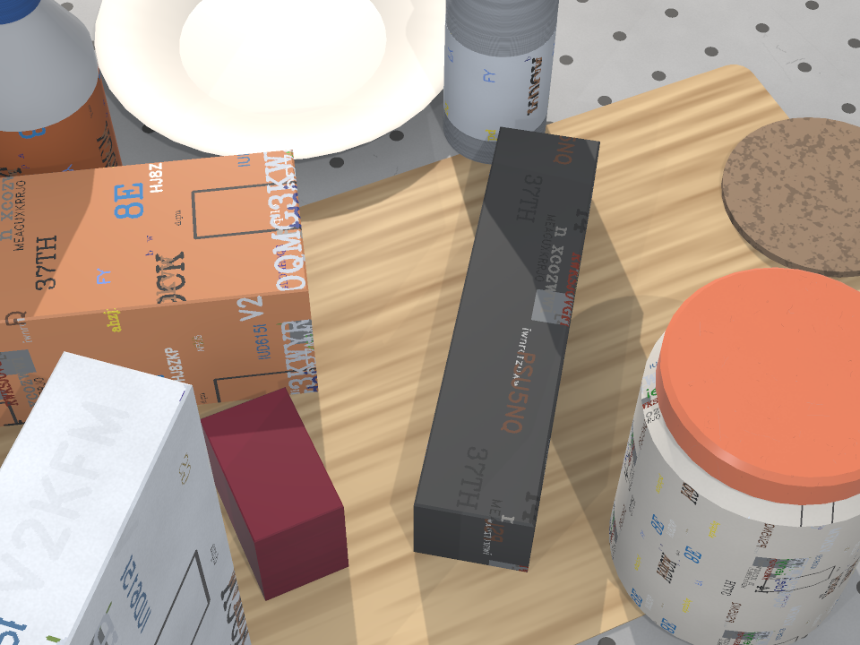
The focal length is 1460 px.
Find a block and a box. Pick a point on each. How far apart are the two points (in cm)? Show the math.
Block: pixel (276, 493), depth ≈ 49.9 cm
Box: pixel (507, 354), depth ≈ 54.5 cm
Offset across the image ≈ 9.4 cm
Depth offset = 54.5 − 49.9 = 4.6 cm
Distance = √(offset across the image² + depth offset²) = √(9.4² + 4.6²) = 10.5 cm
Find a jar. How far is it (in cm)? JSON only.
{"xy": [745, 461], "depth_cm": 42.2}
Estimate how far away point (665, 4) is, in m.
0.712
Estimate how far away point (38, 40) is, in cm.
53.5
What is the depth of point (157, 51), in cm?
67.8
